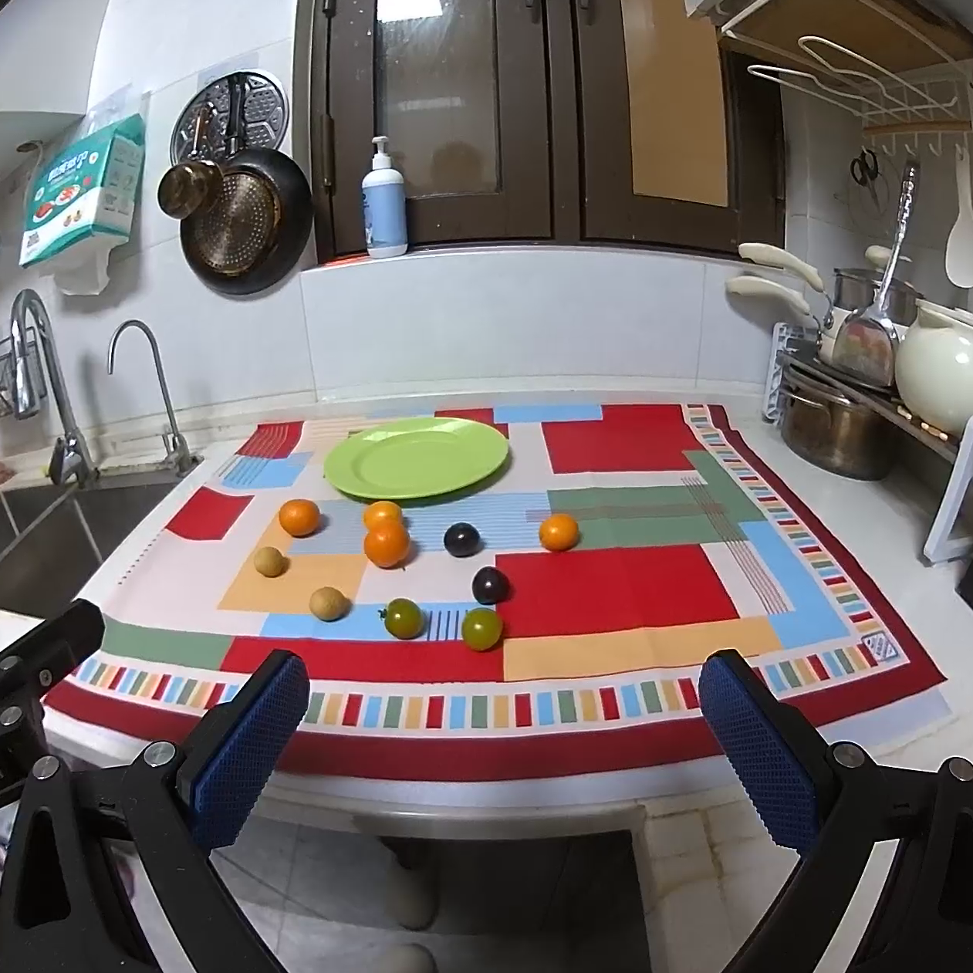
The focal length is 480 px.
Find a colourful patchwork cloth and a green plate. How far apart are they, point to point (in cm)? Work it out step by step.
Colourful patchwork cloth: pixel (696, 556), depth ≈ 39.7 cm
Green plate: pixel (409, 458), depth ≈ 57.2 cm
Difference in the image plane ≈ 30.5 cm
Depth difference = 57.2 - 39.7 = 17.5 cm
Straight-line distance = √(difference in the image plane² + depth difference²) = √(30.5² + 17.5²) = 35.2 cm
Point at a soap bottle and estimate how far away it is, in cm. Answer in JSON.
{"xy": [383, 194], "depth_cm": 53.0}
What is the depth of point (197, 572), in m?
0.39
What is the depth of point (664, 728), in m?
0.25
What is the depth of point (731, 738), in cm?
8.7
